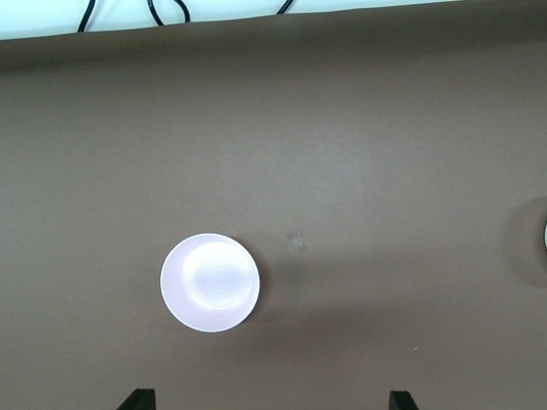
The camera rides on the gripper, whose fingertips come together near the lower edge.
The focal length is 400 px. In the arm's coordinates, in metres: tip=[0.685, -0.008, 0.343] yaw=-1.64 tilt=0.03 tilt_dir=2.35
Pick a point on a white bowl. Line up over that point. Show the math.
White bowl: pixel (210, 275)
Spot straight below the gripper: (297, 267)
Error right in the image ≈ -0.111 m
Error up in the image ≈ -0.008 m
Image right, in the arm's axes = (cos(yaw), sin(yaw)) = (cos(-1.64), sin(-1.64)) = (-0.069, -0.998)
Image up, in the arm's axes = (-sin(yaw), cos(yaw)) = (0.998, -0.069)
Move = error right * image right + error up * image up = -0.111 * (-0.069, -0.998) + (-0.008) * (0.998, -0.069) = (0.000, 0.111) m
Target = tip + move = (0.685, -0.008) + (0.000, 0.111) = (0.685, 0.103) m
Distance to move = sqrt(0.000^2 + 0.111^2) = 0.111 m
Lined up already (within 0.02 m)? 0.111 >= 0.02, so no
